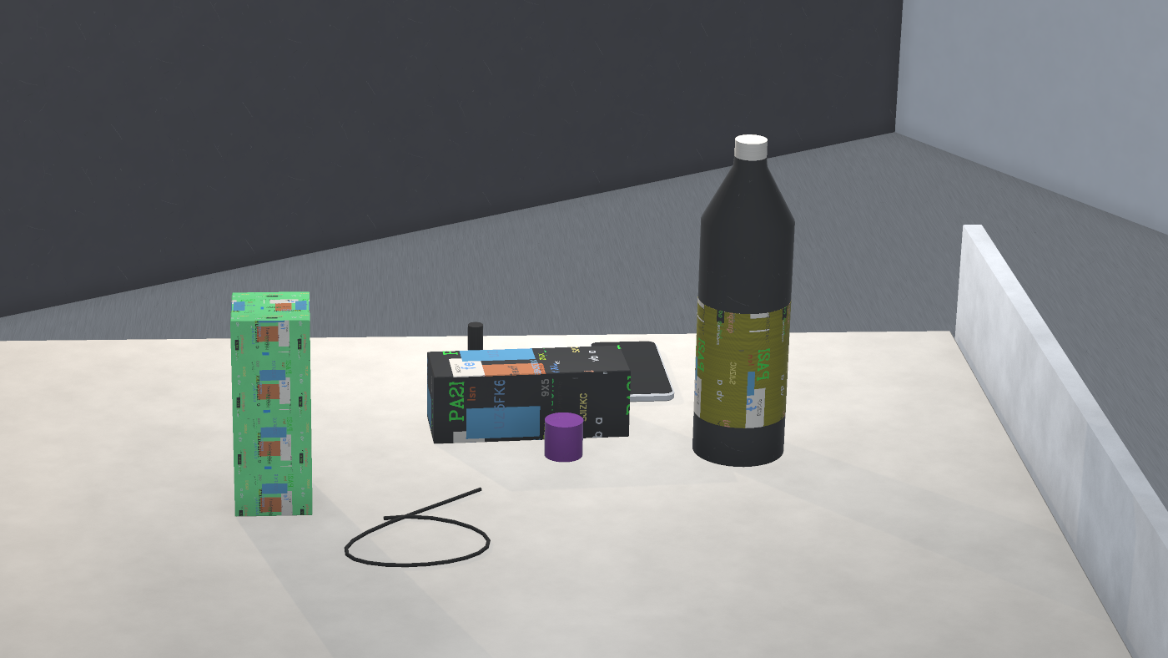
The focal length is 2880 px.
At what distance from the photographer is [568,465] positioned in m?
2.731

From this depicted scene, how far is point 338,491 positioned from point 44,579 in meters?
0.308

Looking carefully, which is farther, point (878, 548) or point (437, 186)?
point (437, 186)

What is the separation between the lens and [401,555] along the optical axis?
2.540 metres

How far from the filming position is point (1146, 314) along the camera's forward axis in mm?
5357

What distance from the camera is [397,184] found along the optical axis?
5.648m

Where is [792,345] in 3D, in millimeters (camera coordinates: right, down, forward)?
(220, 17, 3037)

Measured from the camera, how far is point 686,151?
6.062 meters

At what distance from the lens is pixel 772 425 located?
273.4cm

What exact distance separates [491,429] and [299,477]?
0.246 m

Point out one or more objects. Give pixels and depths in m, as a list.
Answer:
- box (526, 392): 2.767 m
- cylinder (563, 437): 2.729 m

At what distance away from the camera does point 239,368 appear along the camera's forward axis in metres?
2.557

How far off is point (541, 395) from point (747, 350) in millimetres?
213

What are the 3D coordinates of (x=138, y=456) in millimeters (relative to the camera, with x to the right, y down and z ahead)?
(-422, 120, 2731)

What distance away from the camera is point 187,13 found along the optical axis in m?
5.254

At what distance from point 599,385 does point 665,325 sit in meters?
2.481

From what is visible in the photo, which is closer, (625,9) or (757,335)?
(757,335)

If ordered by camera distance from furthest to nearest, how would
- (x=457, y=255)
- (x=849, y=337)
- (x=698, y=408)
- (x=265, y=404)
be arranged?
(x=457, y=255) > (x=849, y=337) > (x=698, y=408) > (x=265, y=404)
